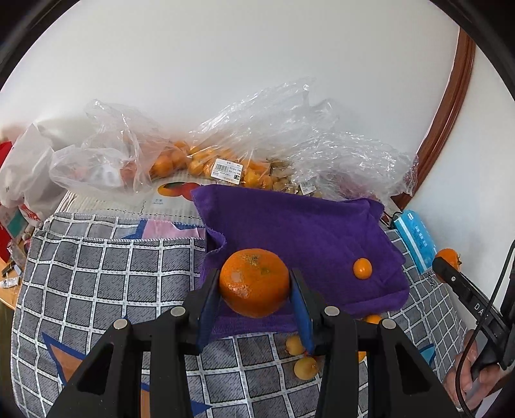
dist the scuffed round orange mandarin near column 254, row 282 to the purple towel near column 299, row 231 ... 23.6 centimetres
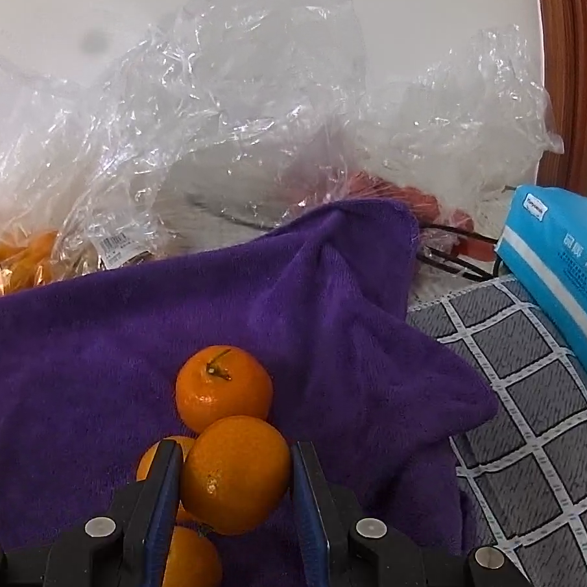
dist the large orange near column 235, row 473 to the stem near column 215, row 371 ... 6.6 centimetres
